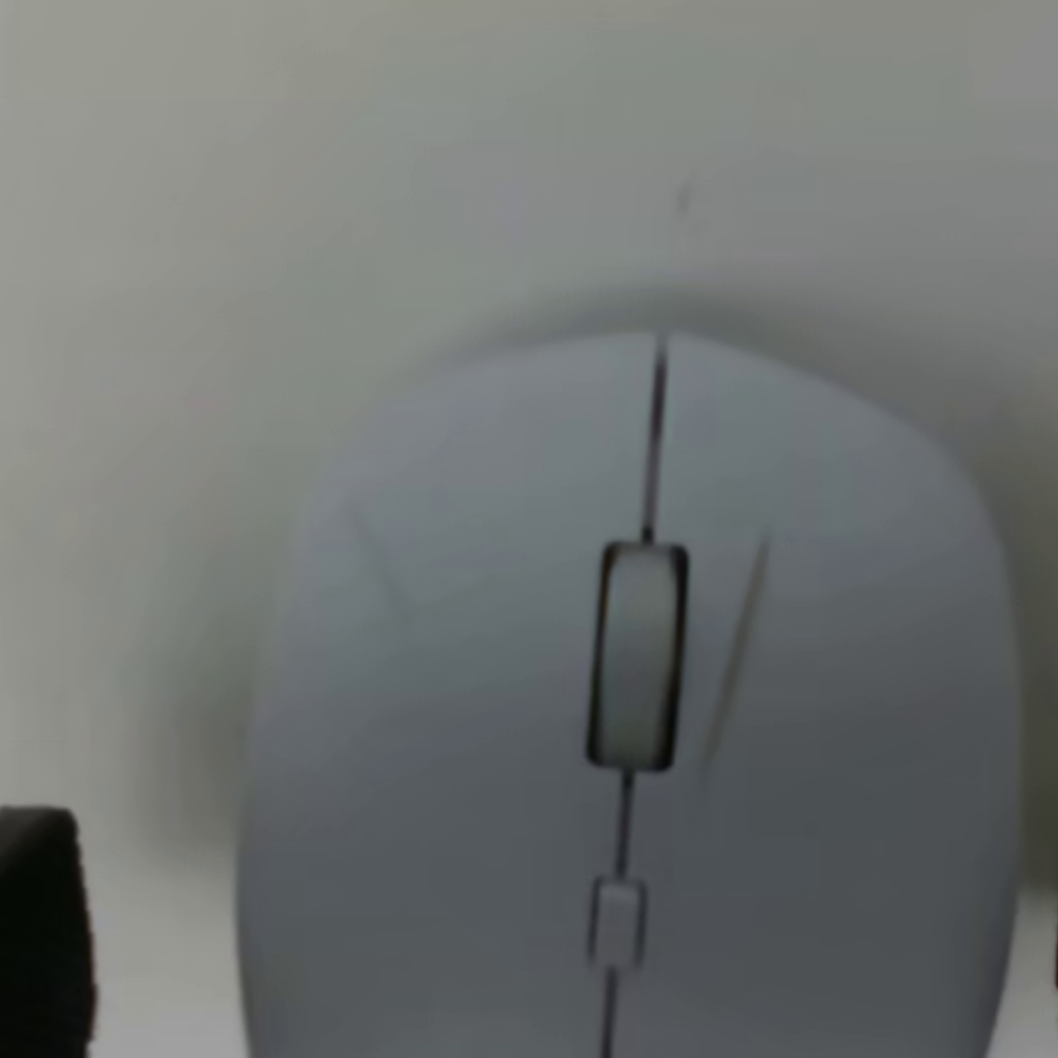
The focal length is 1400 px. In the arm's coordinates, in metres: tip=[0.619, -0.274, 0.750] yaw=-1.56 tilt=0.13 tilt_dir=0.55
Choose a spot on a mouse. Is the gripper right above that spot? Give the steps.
Mouse: pixel (632, 713)
Spot straight below the gripper: (560, 856)
Gap right in the picture ~ 0.005 m
Gap up in the picture ~ 0.020 m
Picture right, in the arm's axes = (cos(yaw), sin(yaw)) = (cos(-1.56), sin(-1.56)) = (0.011, -1.000)
Picture up, in the arm's axes = (-sin(yaw), cos(yaw)) = (1.000, 0.011)
Move = gap right * picture right + gap up * picture up = 0.005 * (0.011, -1.000) + 0.020 * (1.000, 0.011) = (0.020, -0.005) m
Target = tip + move = (0.619, -0.274) + (0.020, -0.005) = (0.639, -0.279) m
Distance to move = sqrt(0.020**2 + (-0.005)**2) = 0.021 m
Lined up (within 0.02 m)? 0.021 >= 0.02, so no
